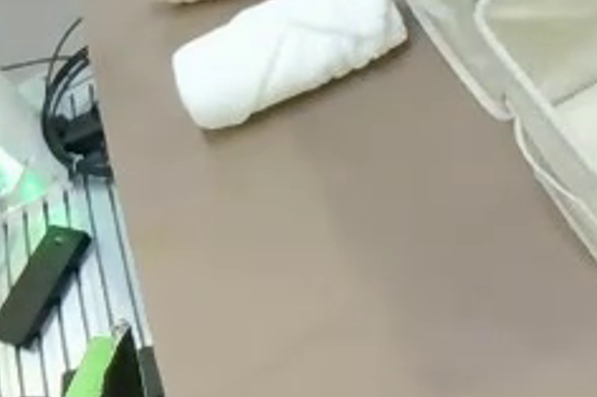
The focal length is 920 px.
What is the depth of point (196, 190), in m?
0.800
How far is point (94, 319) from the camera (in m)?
0.924
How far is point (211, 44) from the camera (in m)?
0.807
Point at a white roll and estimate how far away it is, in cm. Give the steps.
Location: (312, 34)
Edges: (272, 0), (312, 88)
Size in the image = sqrt((312 - 272)**2 + (88 - 0)**2) = 97 px
True size ~ 8.5 cm
Depth = focal length * true size / size in the image = 920 * 8.5 / 97 = 80.6 cm
